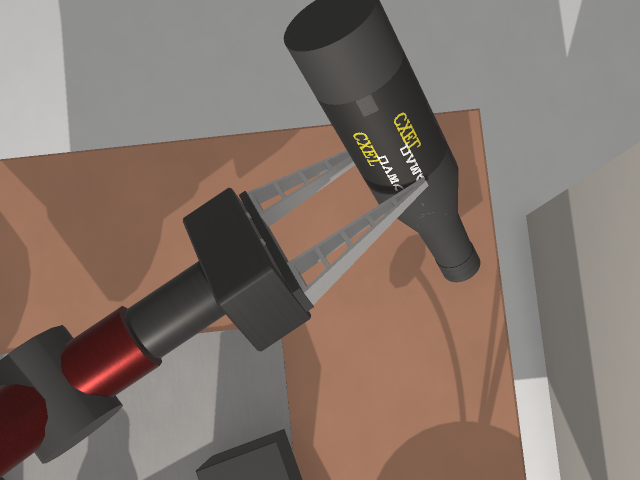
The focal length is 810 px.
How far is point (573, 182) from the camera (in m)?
1.496
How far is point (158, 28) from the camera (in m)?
1.557
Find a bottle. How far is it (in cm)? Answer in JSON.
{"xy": [383, 119], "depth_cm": 48.1}
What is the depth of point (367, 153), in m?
0.501
